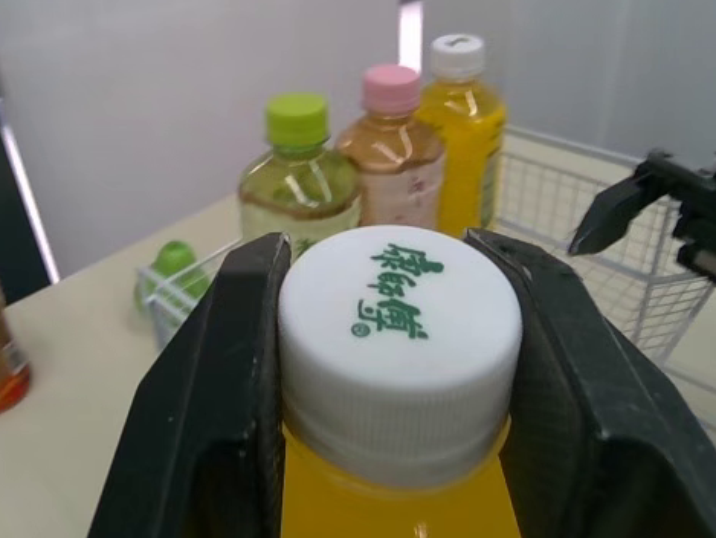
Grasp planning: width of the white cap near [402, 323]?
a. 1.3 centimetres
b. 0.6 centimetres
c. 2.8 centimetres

c. 2.8 centimetres

